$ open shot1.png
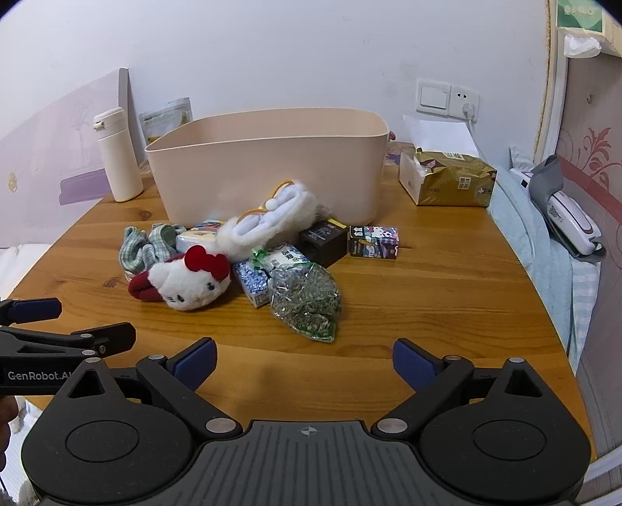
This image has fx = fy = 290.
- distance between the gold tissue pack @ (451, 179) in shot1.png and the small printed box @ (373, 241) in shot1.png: 18.0 centimetres
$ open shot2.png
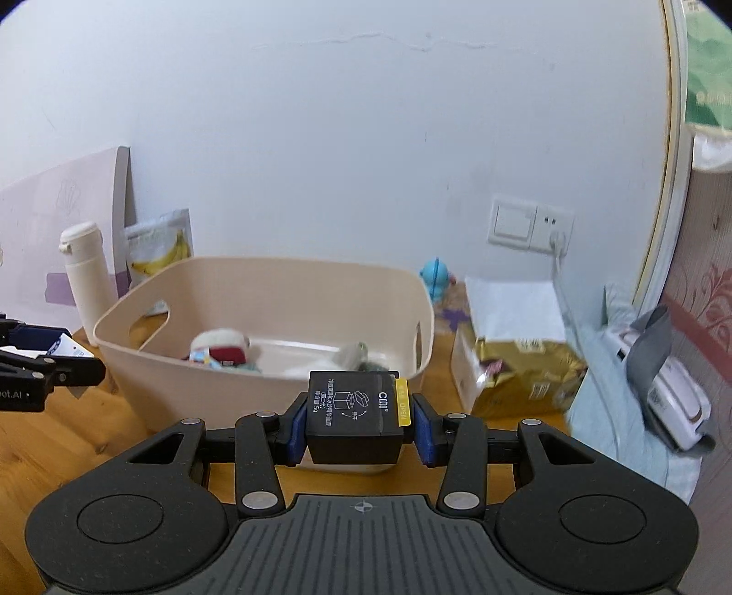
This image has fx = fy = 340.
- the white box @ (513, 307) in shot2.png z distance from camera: 36.6 centimetres
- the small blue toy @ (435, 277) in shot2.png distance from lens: 53.7 centimetres
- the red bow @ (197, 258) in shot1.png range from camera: 22.4 centimetres
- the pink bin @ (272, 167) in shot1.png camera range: 27.8 centimetres
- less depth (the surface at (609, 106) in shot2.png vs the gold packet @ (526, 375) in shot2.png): The gold packet @ (526, 375) in shot2.png
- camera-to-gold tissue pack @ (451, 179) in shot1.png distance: 35.8 centimetres
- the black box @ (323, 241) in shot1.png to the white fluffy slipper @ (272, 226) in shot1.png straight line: 5.0 centimetres
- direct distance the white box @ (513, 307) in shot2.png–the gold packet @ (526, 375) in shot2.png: 9.4 centimetres
